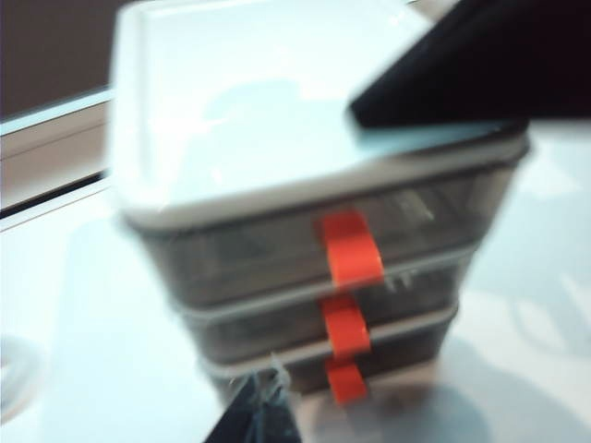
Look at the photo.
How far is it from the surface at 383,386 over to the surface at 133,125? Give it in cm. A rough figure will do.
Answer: Measured point to point, the surface at 383,386 and the surface at 133,125 are 19 cm apart.
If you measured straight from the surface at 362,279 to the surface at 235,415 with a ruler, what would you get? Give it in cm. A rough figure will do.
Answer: The distance of the surface at 362,279 from the surface at 235,415 is about 6 cm.
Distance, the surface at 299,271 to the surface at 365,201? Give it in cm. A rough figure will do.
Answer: The 3D distance between the surface at 299,271 and the surface at 365,201 comes to 4 cm.
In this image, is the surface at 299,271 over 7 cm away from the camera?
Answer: yes
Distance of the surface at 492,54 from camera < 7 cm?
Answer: no
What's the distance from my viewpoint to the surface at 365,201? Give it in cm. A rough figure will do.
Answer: The surface at 365,201 is at a depth of 13 cm.
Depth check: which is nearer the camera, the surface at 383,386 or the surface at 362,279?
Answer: Between the surface at 362,279 and the surface at 383,386, the nearer to the camera turns out to be the surface at 362,279.
